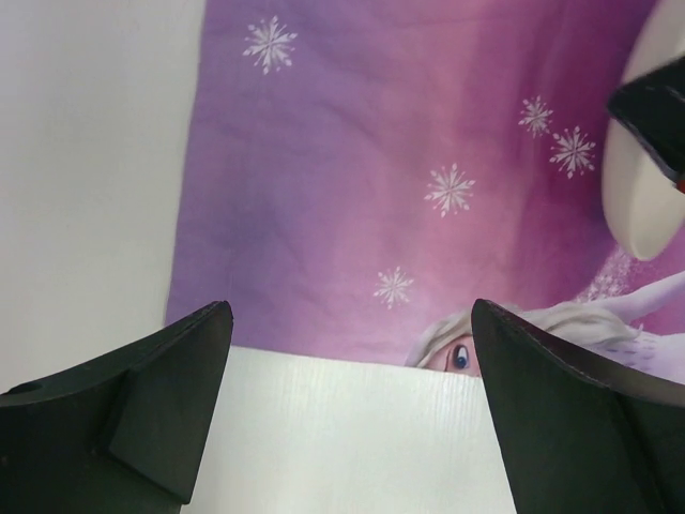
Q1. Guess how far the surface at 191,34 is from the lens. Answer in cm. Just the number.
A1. 32.3

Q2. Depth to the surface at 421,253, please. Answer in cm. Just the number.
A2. 35.2

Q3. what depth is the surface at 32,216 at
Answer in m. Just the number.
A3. 0.327

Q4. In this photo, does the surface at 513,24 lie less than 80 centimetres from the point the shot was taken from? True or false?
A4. true

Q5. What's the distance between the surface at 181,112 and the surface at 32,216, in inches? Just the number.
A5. 5.6

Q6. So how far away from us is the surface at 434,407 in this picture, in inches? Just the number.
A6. 14.5

